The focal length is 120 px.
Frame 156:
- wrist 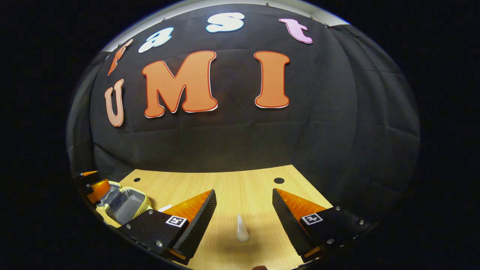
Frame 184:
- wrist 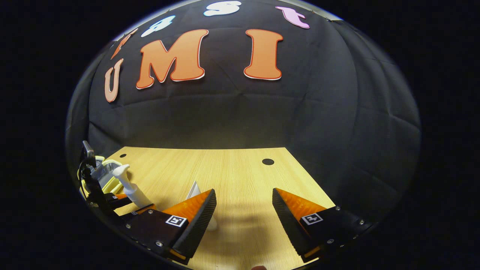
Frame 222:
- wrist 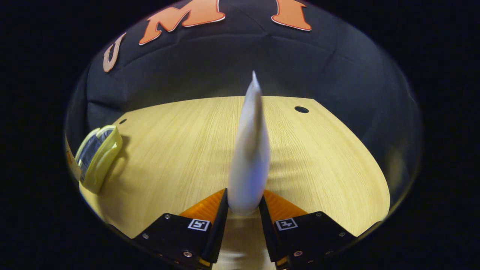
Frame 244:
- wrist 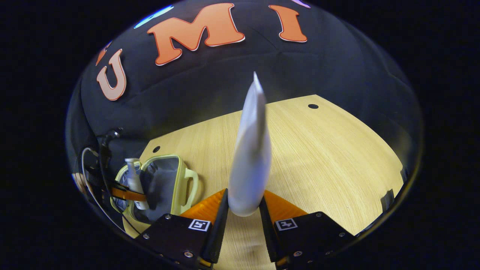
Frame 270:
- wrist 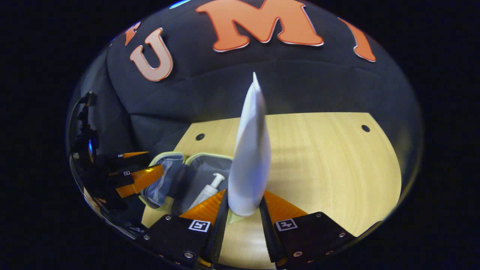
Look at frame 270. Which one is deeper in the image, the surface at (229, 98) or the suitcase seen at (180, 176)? The surface at (229, 98).
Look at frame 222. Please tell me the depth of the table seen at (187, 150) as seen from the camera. Roughly 24.7 cm.
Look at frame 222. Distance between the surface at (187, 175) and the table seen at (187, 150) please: Roughly 7.2 cm.
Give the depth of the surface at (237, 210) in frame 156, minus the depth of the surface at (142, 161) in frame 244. -8.6 cm.
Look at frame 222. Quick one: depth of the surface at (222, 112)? Roughly 37.8 cm.
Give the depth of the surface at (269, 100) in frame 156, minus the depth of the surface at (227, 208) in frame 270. 38.2 cm.
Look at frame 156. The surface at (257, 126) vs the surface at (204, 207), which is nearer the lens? The surface at (204, 207).
